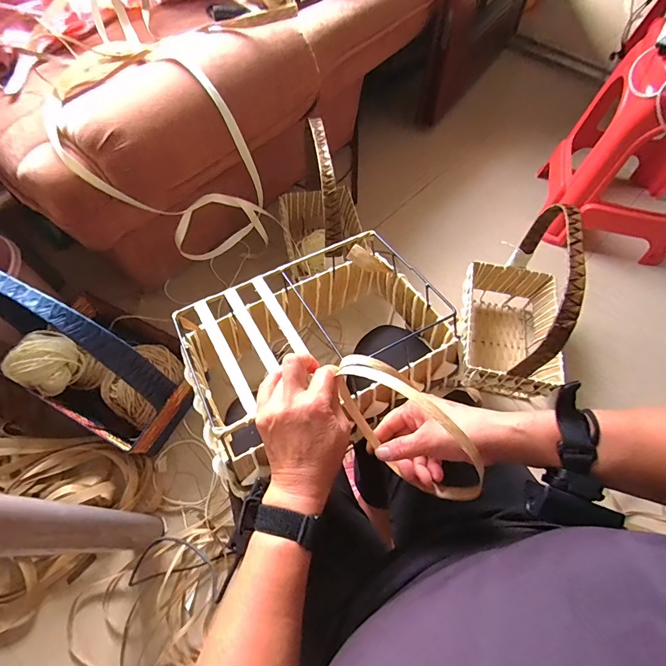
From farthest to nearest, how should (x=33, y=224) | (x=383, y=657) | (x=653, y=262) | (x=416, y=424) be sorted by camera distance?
(x=653, y=262)
(x=33, y=224)
(x=416, y=424)
(x=383, y=657)

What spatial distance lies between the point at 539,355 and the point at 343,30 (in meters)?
1.040

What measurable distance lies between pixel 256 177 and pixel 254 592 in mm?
900

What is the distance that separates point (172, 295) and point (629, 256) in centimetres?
157.6

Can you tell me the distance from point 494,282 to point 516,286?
0.062m

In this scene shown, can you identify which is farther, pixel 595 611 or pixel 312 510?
pixel 312 510

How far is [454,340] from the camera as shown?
45.9cm

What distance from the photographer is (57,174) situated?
2.365ft

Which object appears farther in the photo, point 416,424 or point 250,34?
point 250,34

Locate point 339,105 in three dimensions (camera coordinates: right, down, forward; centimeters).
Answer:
(2.3, -80.6, 132.2)

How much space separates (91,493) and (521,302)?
4.079ft

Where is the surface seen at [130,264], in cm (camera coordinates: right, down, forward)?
(-61.0, -20.7, 112.3)

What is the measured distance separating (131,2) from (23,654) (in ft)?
5.143

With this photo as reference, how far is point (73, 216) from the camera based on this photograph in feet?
2.562

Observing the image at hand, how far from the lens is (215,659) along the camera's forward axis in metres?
0.265

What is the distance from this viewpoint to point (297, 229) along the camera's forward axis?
1.299 m

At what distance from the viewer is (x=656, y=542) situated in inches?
9.96

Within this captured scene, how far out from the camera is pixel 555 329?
28.06 inches

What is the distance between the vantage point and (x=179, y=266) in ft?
3.954

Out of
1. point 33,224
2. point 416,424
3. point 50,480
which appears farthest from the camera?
point 33,224

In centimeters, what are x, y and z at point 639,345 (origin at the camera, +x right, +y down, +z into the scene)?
(94.6, 3.7, 115.1)

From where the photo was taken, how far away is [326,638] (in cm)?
40.5

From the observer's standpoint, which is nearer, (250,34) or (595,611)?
(595,611)
